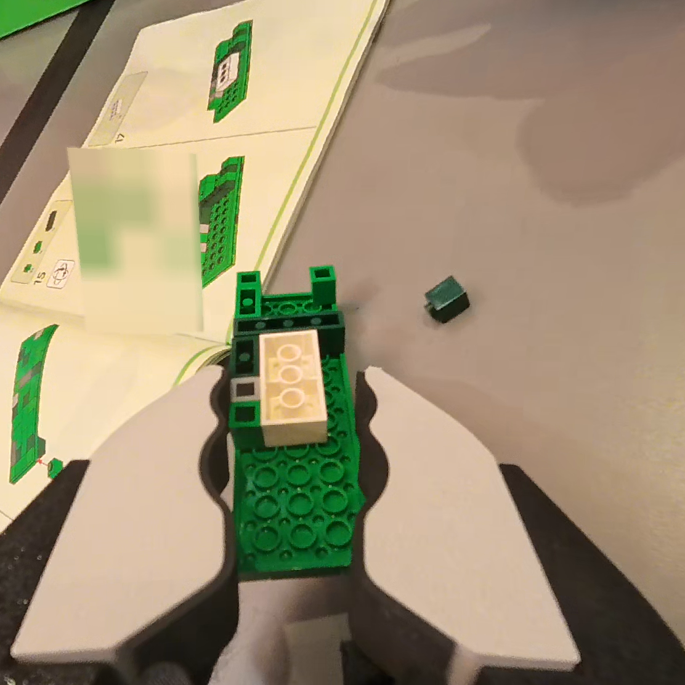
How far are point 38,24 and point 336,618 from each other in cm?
53.3

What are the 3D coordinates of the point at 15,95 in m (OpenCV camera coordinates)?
(-0.259, -0.190, 0.393)

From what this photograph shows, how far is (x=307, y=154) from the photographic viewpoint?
21.8 centimetres

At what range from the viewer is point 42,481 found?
17.6cm

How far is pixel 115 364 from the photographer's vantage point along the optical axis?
180 mm

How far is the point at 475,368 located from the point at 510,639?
0.092m

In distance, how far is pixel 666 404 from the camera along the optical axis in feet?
0.415

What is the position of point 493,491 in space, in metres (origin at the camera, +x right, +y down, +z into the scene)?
(0.026, 0.027, 0.088)

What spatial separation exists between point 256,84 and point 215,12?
0.084 m

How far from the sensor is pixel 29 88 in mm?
388

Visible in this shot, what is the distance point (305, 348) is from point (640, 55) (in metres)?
0.142

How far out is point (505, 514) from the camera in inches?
3.27

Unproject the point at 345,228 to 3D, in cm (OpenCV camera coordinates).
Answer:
(0.0, -4.0, 19.3)

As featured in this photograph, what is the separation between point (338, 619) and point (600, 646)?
0.263 feet

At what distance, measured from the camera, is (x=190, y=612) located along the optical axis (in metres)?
0.061

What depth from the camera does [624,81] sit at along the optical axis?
17.8 centimetres

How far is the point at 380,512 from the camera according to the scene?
3.18 inches
